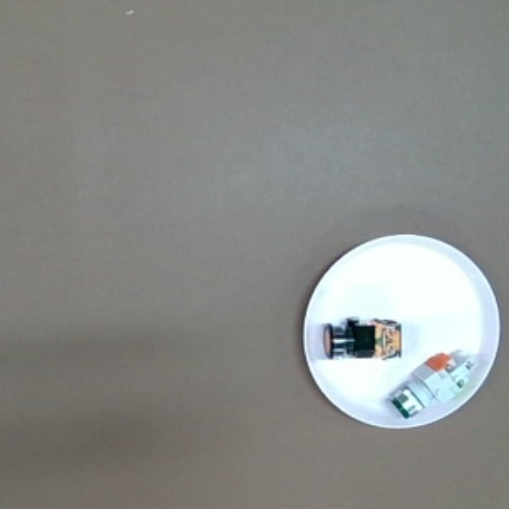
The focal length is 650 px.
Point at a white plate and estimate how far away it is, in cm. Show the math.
Location: (416, 282)
Endpoints: (303, 331), (499, 331)
Span in the image = 499 − 303 = 196 px
Real span ≈ 18.7 cm
Depth = focal length × real span / span in the image = 650 × 18.7 / 196 = 62.0 cm
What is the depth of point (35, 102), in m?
0.60
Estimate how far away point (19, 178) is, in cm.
61.3
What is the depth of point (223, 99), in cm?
60.1
